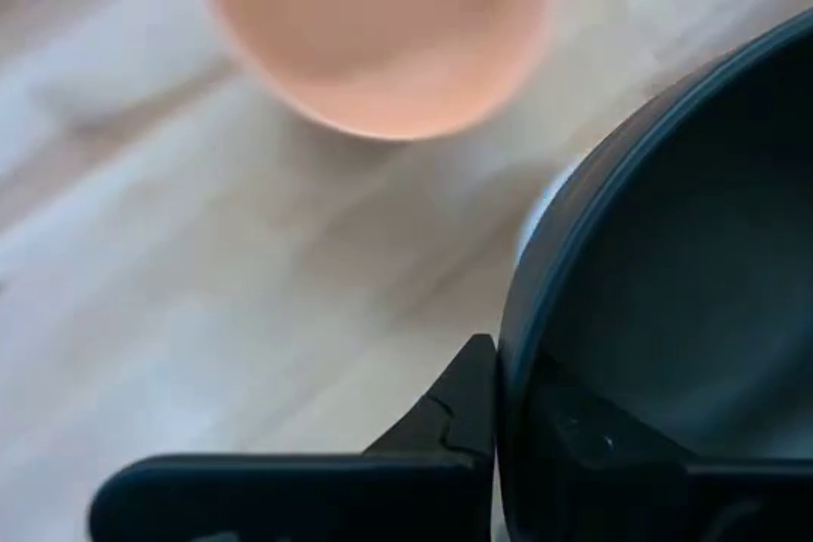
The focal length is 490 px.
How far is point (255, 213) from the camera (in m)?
0.26
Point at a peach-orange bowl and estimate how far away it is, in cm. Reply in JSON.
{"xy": [393, 68], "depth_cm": 27.3}
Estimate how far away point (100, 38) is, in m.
0.23
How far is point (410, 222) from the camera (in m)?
0.28
